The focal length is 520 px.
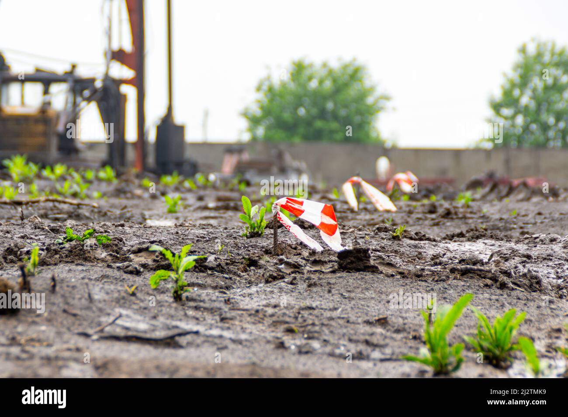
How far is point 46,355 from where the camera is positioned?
177cm

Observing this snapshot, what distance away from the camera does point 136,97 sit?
11.8 meters

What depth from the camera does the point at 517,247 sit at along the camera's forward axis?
392 cm

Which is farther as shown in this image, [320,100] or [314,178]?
[320,100]

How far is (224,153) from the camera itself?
17.6 meters

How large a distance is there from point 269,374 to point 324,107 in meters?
35.9

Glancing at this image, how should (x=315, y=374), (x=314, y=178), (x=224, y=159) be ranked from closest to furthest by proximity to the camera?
(x=315, y=374) < (x=224, y=159) < (x=314, y=178)

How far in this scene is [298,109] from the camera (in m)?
36.5

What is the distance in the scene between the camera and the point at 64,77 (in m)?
11.0

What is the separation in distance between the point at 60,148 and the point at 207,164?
754 centimetres

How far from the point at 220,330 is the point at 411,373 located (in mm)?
787

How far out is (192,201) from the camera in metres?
6.90

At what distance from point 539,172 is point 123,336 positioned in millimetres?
22589

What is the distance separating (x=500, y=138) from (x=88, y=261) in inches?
1300

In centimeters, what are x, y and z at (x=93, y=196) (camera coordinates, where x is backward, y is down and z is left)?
(-656, -15, 242)

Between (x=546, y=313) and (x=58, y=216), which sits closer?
(x=546, y=313)

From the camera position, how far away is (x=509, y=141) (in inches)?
1433

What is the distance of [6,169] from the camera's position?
889 centimetres

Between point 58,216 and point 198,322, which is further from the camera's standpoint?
point 58,216

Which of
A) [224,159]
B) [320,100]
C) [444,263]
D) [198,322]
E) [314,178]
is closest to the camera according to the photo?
[198,322]

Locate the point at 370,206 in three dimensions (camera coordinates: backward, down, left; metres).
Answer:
(-6.12, -0.02, -1.03)

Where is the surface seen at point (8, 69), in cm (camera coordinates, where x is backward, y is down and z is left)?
(-1153, -310, 615)

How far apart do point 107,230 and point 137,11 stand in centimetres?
913
